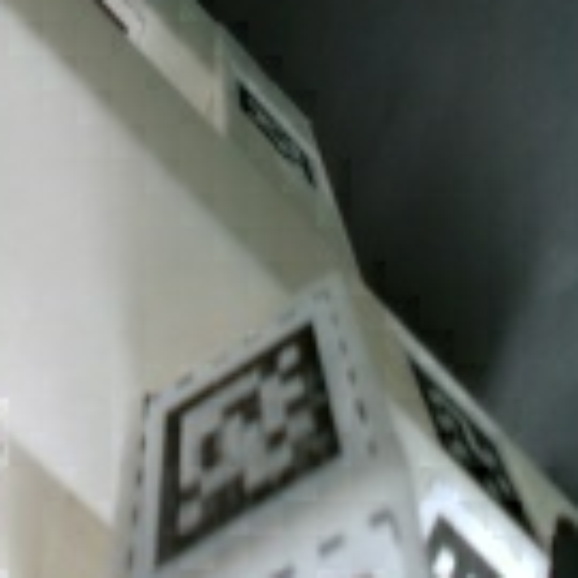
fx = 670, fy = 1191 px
Which is closer to where the photo was taken from, the surface at [70, 169] or the surface at [40, 554]? -> surface at [70, 169]
Which is closer to where the photo was taken from, the surface at [447, 6] or the surface at [267, 537]? -> surface at [267, 537]
How far is the surface at [250, 306] from me, looking through this camera, in inches? Leave out the unit. -> 3.6
How far is the surface at [194, 374] from me, looking through this camera, in inches? Leave out the unit. -> 3.5
Please report the distance between the lens and the surface at [130, 109]. [inches] Leave out the unit. -> 3.5
Based on this photo, what's the distance between the surface at [40, 554] and the surface at [250, 306], in inches? Leave out the unit. -> 4.4
